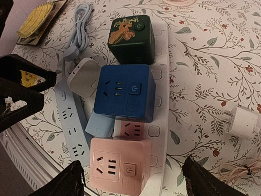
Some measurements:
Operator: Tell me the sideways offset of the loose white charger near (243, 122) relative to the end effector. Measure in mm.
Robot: Right 161 millimetres
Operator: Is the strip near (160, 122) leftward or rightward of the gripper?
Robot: Right
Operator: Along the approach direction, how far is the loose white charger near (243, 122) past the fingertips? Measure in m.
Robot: Approx. 0.060 metres
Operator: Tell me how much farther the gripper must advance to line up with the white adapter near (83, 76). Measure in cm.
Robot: Approx. 15.5 centimetres
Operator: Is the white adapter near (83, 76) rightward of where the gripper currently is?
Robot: Nope
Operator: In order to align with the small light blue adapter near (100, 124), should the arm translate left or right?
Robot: Left
